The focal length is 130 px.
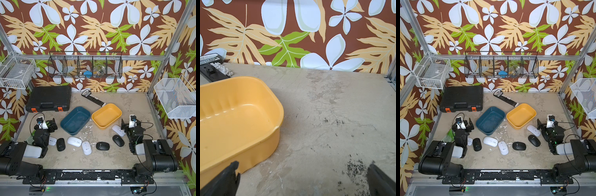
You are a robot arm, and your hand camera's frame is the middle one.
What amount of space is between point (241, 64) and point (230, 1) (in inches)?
7.00

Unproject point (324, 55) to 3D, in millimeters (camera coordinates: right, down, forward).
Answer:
(97, -142, 475)

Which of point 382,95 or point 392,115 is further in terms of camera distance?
point 382,95

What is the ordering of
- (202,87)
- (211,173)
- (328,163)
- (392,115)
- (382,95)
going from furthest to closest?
(382,95) → (392,115) → (202,87) → (328,163) → (211,173)

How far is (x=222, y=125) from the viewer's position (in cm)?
25.1

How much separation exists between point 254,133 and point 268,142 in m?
0.07

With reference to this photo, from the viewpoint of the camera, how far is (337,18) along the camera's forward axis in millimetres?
407

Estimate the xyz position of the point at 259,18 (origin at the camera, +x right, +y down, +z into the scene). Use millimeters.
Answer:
(-123, -238, 425)

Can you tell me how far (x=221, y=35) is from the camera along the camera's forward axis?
0.46m

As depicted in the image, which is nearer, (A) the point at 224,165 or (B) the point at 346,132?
(A) the point at 224,165

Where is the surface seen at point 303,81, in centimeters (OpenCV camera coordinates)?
(1.6, -4.5, 39.6)

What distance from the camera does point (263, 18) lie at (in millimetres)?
424

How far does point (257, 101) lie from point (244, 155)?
138 millimetres

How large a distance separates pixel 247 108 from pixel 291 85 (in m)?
0.14

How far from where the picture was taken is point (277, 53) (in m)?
0.48

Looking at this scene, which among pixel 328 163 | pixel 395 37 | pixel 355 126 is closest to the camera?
pixel 328 163

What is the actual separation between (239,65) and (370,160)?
45.6 centimetres

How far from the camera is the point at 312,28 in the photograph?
42.8 centimetres

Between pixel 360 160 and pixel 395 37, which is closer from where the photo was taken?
pixel 360 160

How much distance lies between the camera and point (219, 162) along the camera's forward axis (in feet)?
0.48

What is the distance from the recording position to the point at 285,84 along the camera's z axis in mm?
383

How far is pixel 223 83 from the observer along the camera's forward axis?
0.26 metres

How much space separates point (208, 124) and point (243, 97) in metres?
0.08
